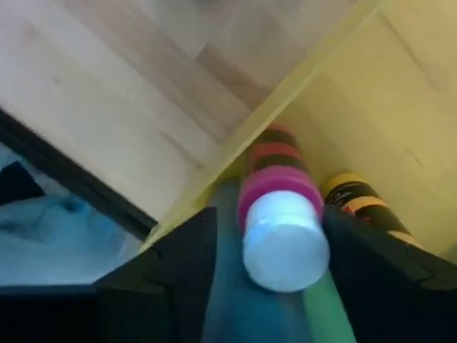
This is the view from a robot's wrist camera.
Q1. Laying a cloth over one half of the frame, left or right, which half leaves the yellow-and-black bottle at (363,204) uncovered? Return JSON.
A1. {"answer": "left"}

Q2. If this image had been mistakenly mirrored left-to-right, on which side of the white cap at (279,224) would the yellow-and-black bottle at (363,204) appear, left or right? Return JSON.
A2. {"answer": "left"}

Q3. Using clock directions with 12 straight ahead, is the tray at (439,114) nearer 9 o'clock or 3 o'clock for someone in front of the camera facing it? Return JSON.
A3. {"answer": "9 o'clock"}

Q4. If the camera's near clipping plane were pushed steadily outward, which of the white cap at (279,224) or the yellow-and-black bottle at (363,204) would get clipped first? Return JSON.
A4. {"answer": "the white cap"}

